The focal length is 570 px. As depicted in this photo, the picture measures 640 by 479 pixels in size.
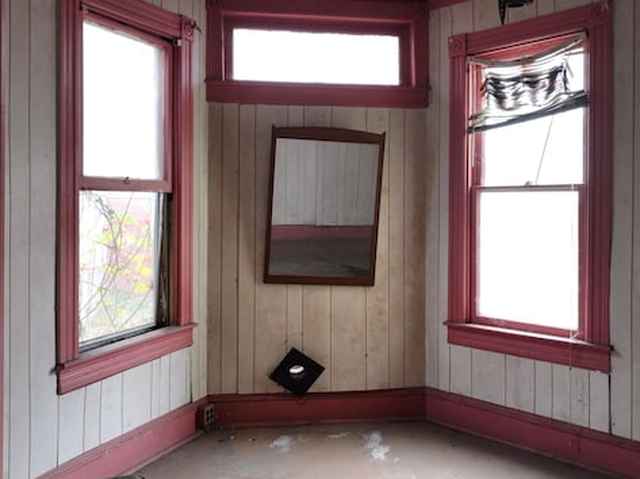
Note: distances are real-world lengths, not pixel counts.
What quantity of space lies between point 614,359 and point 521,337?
1.51 ft

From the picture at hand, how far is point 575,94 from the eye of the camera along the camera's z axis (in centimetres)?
293

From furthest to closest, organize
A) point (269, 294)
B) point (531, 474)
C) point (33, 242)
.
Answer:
point (269, 294) > point (531, 474) > point (33, 242)

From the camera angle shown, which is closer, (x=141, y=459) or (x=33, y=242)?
(x=33, y=242)

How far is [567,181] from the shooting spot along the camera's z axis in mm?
3015

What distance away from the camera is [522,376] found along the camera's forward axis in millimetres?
3193

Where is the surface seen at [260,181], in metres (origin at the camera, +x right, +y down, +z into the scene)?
(-0.36, -0.35, 3.44)

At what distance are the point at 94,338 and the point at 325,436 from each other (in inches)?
56.2

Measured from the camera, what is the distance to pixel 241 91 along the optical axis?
338 centimetres

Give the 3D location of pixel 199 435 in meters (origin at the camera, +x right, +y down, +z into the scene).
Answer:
(-0.70, 1.12, 3.38)

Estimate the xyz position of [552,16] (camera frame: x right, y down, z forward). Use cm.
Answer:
(122, -117, 296)

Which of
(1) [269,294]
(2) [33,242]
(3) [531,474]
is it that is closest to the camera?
(2) [33,242]

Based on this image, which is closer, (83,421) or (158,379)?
(83,421)

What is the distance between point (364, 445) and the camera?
324 centimetres

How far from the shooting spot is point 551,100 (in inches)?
119

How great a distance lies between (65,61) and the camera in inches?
95.4

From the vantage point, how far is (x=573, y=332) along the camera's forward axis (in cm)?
304

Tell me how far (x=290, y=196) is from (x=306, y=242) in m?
0.29

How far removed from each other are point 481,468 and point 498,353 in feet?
2.05

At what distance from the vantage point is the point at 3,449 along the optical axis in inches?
87.7

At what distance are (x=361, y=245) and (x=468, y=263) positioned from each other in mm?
638

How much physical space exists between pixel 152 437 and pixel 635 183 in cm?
274

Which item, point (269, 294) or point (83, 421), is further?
point (269, 294)
